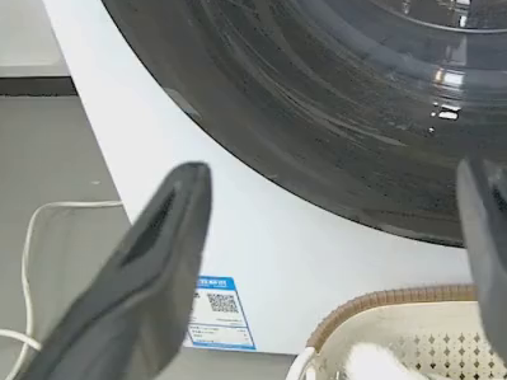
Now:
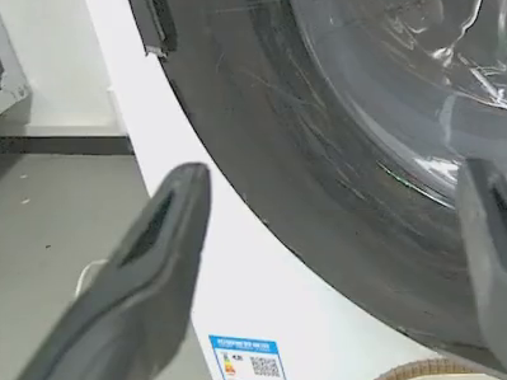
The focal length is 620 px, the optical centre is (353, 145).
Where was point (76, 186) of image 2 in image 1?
[24, 128]
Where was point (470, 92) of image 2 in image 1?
[432, 19]
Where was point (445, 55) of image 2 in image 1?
out of view
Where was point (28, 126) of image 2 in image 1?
out of view
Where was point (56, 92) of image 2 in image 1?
out of view
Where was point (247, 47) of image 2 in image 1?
out of view
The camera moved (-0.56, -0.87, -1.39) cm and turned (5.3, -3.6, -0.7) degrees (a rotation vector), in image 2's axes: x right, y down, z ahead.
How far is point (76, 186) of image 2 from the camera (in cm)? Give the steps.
In image 1: (24, 128)
Lens distortion: small
Without the rotation = (24, 128) rotated by (-5.3, 3.6, 0.7) degrees = (72, 181)
Disparity in y = 181 − 186 = -5 px, too small to triangulate
Estimated depth ≈ 115.7 cm
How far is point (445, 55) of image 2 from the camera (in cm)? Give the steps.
In image 1: out of view, so can't triangulate
Estimated depth ≈ 42.7 cm
